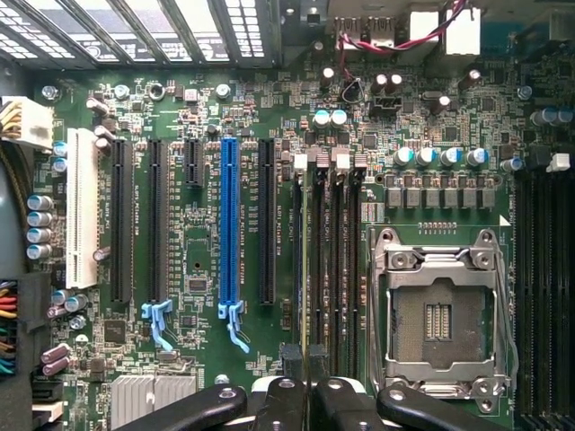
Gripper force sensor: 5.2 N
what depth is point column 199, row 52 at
about 187mm
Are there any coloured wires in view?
Yes, there are coloured wires along the left edge and a red one near the top.
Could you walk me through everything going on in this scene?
A green circuit board full of slots, capacitors and small chips sits inside a metal computer case, seen from above. A metal-framed processor socket is on the right, with a row of long expansion slots on the left and memory slots in between and at the far right. The dark jaws of a gripper reach in from the bottom edge.
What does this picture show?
It shows the inside of a desktop computer from above, with a gripper poised over its main circuit board.
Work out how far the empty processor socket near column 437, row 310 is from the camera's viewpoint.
about 196mm
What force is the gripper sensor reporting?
The gripper force sensor reads 5.2 N.
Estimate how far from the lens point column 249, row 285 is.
about 200mm
